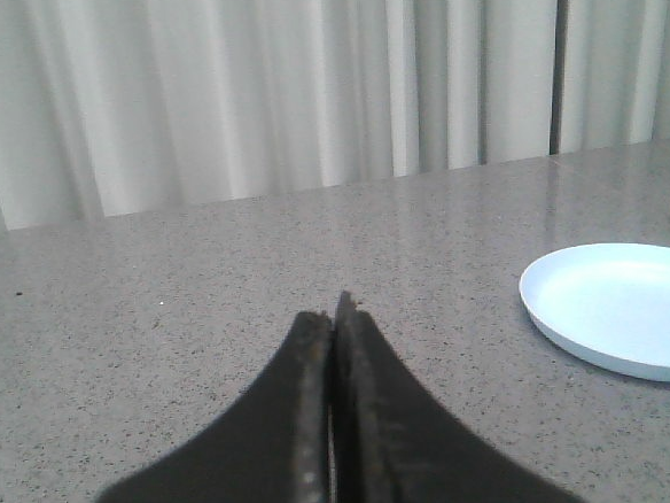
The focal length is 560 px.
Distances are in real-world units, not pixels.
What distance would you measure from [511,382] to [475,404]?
1.35 inches

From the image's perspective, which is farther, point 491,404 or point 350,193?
point 350,193

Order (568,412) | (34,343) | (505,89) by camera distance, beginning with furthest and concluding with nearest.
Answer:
(505,89)
(34,343)
(568,412)

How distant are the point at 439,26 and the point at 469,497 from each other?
795 mm

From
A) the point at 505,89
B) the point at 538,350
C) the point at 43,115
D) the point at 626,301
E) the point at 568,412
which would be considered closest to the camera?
the point at 568,412

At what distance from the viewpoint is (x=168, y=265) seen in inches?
24.25

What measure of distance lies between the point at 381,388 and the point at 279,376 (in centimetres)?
1.7

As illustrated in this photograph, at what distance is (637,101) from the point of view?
846 mm

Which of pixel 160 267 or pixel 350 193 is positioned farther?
pixel 350 193

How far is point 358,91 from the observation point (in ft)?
2.588

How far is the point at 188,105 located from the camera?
0.756 m

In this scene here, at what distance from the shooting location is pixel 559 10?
0.786 m

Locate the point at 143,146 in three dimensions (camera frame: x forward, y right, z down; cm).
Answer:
(76.4, -26.0, -14.3)

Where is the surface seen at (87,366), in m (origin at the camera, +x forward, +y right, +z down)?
(0.456, -0.196, 0.091)

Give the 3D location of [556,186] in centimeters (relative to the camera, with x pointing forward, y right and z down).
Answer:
(72.6, 28.7, -8.4)

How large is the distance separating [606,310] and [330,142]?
44.8 cm

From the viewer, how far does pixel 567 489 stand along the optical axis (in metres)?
0.313

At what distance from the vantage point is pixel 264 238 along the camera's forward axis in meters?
0.660

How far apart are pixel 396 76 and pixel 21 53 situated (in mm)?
484

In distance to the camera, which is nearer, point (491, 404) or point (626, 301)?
point (491, 404)

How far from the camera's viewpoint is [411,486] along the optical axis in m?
0.063

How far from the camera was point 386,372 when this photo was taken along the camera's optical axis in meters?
0.093

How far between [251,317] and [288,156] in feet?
1.205
